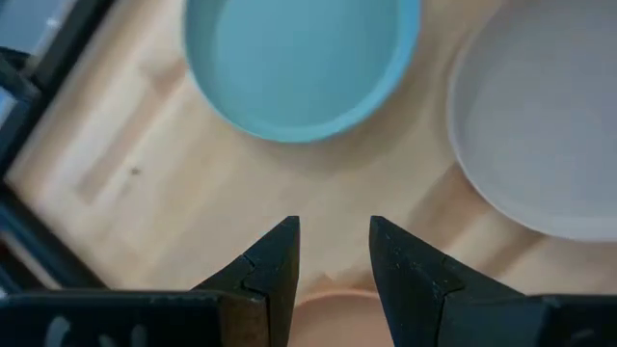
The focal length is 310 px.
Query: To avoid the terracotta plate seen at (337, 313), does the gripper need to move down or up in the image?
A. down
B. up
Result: B
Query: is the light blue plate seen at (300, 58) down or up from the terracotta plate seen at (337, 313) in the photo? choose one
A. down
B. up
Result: B
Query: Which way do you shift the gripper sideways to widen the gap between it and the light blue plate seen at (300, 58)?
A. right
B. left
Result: A
